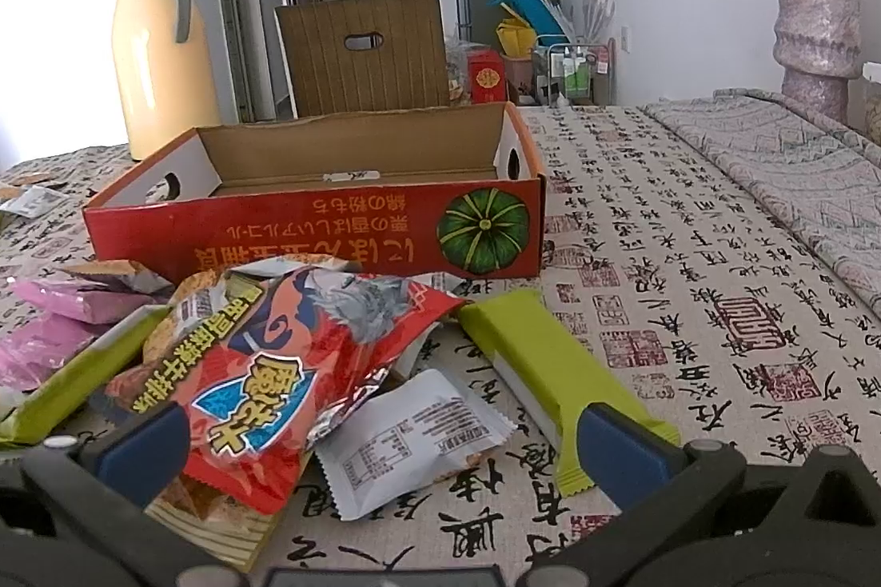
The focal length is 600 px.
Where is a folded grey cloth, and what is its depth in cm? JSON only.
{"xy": [864, 202], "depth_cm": 42.6}
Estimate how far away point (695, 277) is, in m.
0.37
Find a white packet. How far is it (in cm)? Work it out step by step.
Pixel: (408, 434)
Opposite edges: (327, 485), (482, 398)
Size in pixels = √((482 - 327)² + (485 - 398)²) = 178 px
Actual size ≈ 7.5 cm
Depth = focal length × actual size / size in pixels = 600 × 7.5 / 178 = 25.3 cm
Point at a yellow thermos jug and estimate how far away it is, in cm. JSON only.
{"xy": [161, 50], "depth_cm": 71.4}
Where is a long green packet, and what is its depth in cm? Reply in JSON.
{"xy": [552, 370], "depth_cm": 26.6}
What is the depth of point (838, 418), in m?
0.22
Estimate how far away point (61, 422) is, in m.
0.29
